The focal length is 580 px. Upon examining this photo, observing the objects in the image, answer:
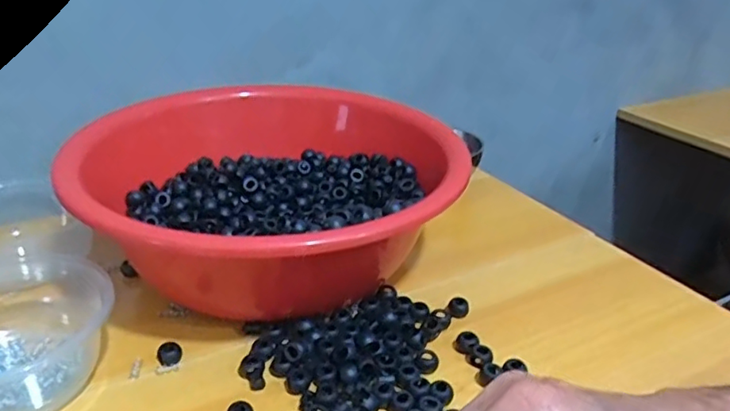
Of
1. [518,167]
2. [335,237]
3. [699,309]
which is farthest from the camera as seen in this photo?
[518,167]

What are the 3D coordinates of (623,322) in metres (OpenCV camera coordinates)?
(0.217, 0.098, 0.487)

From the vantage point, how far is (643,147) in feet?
3.841

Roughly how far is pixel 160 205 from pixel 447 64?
53.8cm

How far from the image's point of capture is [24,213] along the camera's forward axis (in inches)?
24.28

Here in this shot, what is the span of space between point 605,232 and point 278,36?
0.747 m

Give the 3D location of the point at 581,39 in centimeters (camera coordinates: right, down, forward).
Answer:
(33.3, -25.6, 89.2)

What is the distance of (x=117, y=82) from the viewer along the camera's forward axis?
0.640 m

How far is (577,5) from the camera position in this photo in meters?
0.844

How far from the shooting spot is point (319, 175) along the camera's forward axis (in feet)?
1.998

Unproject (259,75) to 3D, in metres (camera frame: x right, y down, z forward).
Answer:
(-0.137, -0.169, 0.753)

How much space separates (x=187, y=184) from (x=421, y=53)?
459 millimetres

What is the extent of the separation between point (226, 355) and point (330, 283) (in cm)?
10.7

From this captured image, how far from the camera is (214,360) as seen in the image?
17.20 inches

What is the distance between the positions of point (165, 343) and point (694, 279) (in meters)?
1.414

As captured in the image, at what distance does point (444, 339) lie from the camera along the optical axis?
468mm

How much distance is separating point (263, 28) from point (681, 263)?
1204 millimetres

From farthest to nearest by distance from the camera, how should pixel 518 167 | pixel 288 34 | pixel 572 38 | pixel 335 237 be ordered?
pixel 518 167
pixel 572 38
pixel 288 34
pixel 335 237

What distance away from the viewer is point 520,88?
94.6 cm

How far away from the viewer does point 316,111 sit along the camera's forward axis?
25.37 inches

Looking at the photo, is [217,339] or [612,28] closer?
[217,339]

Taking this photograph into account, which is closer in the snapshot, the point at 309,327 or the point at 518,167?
the point at 309,327

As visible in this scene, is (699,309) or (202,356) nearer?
(202,356)
